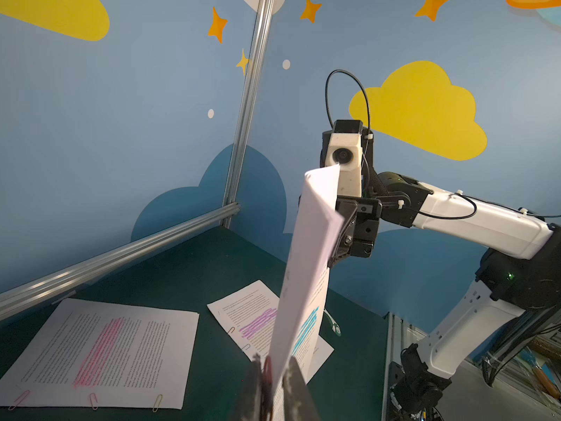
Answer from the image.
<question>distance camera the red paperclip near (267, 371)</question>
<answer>3.2in</answer>
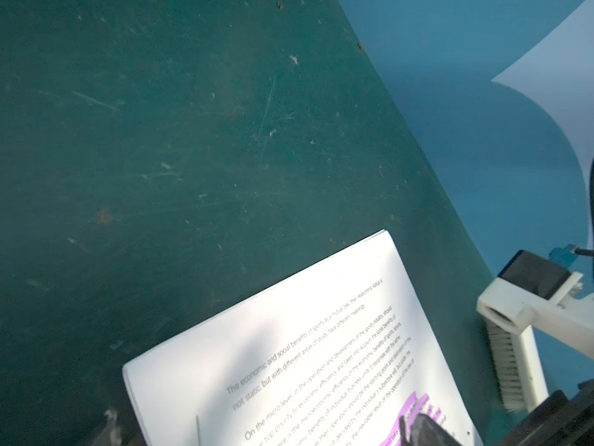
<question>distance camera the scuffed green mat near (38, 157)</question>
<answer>4.0in</answer>
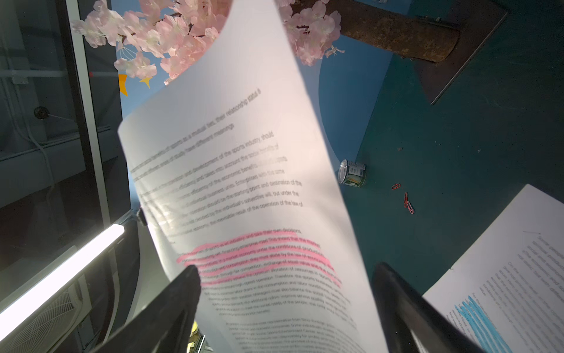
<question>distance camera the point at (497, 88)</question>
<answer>10.3in</answer>
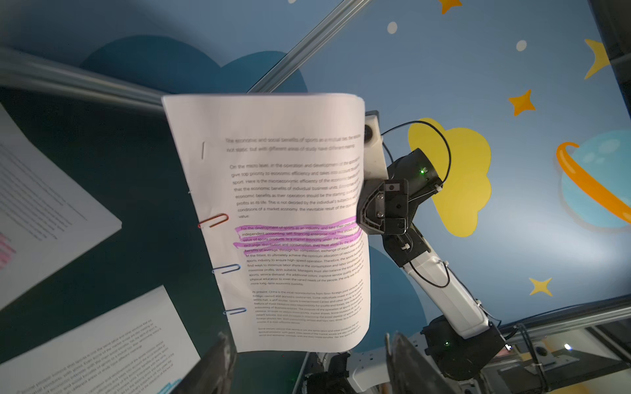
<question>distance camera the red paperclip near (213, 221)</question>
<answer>8.5in</answer>
